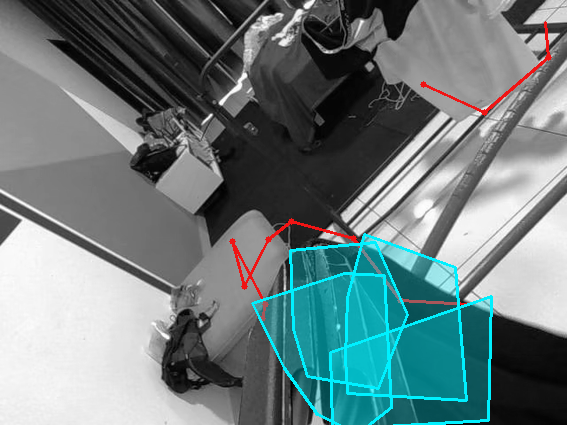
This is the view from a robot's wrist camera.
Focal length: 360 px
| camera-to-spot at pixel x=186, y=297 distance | 54.9 inches. |
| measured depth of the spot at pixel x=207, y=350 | 44.9 inches. |
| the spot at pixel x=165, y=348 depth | 47.1 inches. |
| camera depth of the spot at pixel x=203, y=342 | 45.6 inches. |
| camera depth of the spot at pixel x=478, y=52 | 40.5 inches. |
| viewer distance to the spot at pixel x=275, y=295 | 3.2 inches. |
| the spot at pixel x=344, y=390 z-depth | 2.5 inches. |
